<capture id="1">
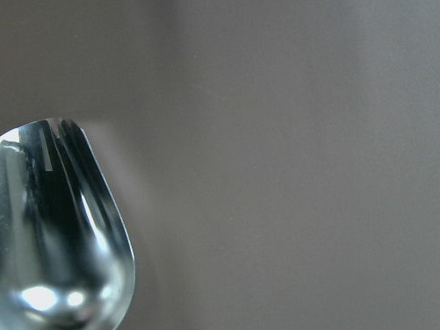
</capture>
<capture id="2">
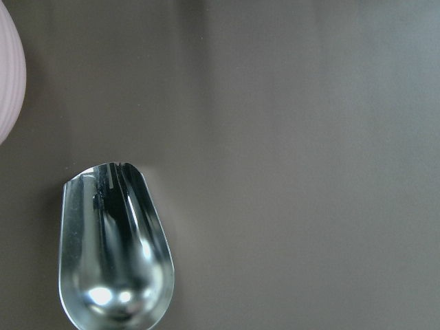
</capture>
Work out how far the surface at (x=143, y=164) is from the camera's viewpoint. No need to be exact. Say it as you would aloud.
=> Thirty centimetres.
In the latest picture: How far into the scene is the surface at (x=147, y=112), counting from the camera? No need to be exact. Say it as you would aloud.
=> Twenty-nine centimetres.
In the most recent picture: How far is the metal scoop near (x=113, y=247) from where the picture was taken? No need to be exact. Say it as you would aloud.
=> Twenty-eight centimetres.
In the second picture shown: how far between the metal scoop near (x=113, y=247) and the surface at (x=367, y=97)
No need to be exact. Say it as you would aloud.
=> Twenty-seven centimetres.
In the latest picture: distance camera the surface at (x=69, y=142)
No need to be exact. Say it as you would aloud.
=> Twenty-nine centimetres.
